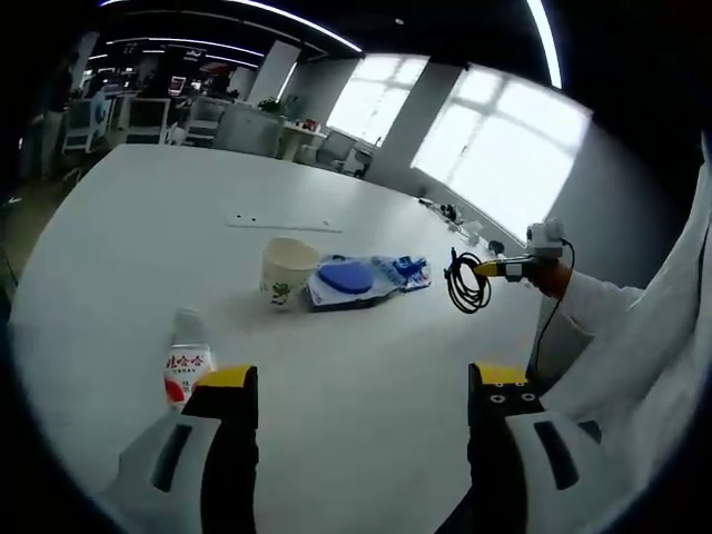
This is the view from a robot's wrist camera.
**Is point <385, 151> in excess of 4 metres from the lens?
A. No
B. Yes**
A. No

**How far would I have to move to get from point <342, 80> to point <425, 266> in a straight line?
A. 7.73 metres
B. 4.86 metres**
B. 4.86 metres

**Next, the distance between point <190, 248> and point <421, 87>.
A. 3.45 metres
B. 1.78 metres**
A. 3.45 metres

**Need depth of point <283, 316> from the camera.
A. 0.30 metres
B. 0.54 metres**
A. 0.30 metres

